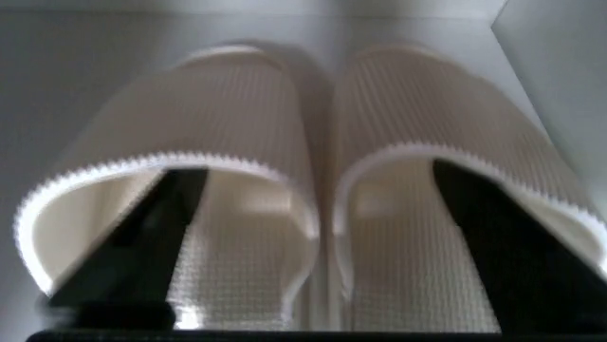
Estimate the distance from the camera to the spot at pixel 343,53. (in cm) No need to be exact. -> 21
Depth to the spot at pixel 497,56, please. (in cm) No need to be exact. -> 21
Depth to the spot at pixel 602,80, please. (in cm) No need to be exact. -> 14
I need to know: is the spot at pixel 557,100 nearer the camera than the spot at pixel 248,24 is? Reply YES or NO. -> YES
